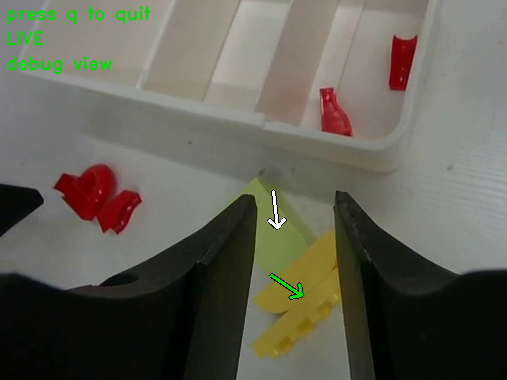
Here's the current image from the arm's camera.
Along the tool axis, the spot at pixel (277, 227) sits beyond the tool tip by 39 millimetres.
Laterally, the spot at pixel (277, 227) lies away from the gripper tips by 13 millimetres to the left.
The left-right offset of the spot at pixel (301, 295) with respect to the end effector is 1 millimetre to the right.
